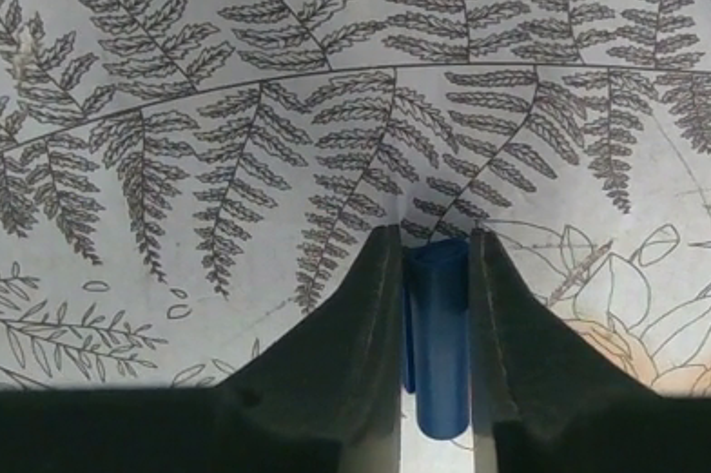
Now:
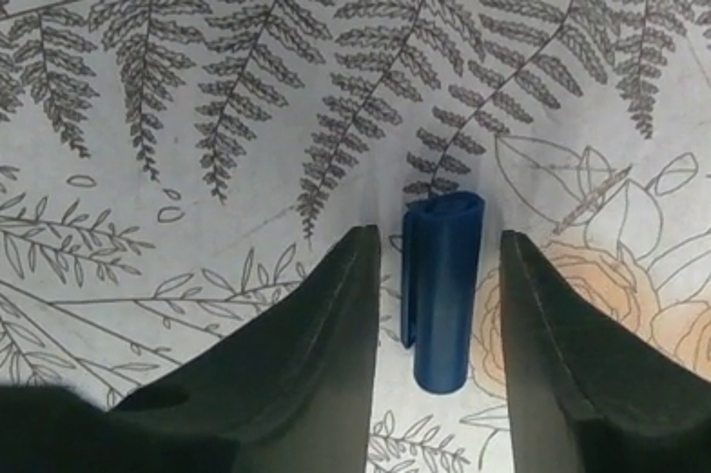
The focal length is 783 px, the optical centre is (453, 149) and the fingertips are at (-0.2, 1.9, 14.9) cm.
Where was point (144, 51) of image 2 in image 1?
[141, 167]
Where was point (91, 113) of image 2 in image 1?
[99, 225]
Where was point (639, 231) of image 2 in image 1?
[627, 301]
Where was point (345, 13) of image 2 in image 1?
[322, 119]
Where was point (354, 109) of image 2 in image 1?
[339, 206]
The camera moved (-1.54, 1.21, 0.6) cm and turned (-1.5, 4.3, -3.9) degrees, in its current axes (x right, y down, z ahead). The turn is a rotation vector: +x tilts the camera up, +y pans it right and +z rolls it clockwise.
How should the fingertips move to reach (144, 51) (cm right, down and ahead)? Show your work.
Match in image 1: (141, 167)
Lens distortion: small
Without the rotation = (141, 167) rotated by (1.5, -4.3, 3.9) degrees = (71, 123)
Disparity in x = 71 − 144 = -73 px
Pixels from centre = 71 − 453 = -382 px
Depth = (focal length × move right − pixels from centre × move ahead) ÷ disparity = (783 × (-1.54) − (-382) × 0.6) ÷ (-73) = (-1205.82 − (-229.2)) ÷ (-73) = -976.62 ÷ (-73) = 13.4 cm
Right of the camera = (x − centre x) × depth ÷ focal length = (144 − 453) × 13.4 ÷ 783 = -5.3 cm
Down from the camera = (y − centre y) × depth ÷ focal length = (51 − 149) × 13.4 ÷ 783 = -1.7 cm
From the fingertips = (right, down, depth) − fingertips = (-5.3, -1.7, 13.4) − (-0.2, 1.9, 14.9) = (-5.1, -3.6, -1.5) cm
Would closing now pinch that exact spot? no
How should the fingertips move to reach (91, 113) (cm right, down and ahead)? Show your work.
Match in image 1: (99, 225)
Lens distortion: small
Without the rotation = (99, 225) rotated by (1.5, -4.3, 3.9) degrees = (22, 180)
Disparity in x = 22 − 91 = -69 px
Pixels from centre = 22 − 453 = -431 px
Depth = (focal length × move right − pixels from centre × move ahead) ÷ disparity = (783 × (-1.54) − (-431) × 0.6) ÷ (-69) = (-1205.82 − (-258.6)) ÷ (-69) = -947.22 ÷ (-69) = 13.7 cm
Right of the camera = (x − centre x) × depth ÷ focal length = (91 − 453) × 13.7 ÷ 783 = -6.3 cm
Down from the camera = (y − centre y) × depth ÷ focal length = (113 − 149) × 13.7 ÷ 783 = -0.6 cm
From the fingertips = (right, down, depth) − fingertips = (-6.3, -0.6, 13.7) − (-0.2, 1.9, 14.9) = (-6.1, -2.5, -1.2) cm
Would closing now pinch that exact spot? no
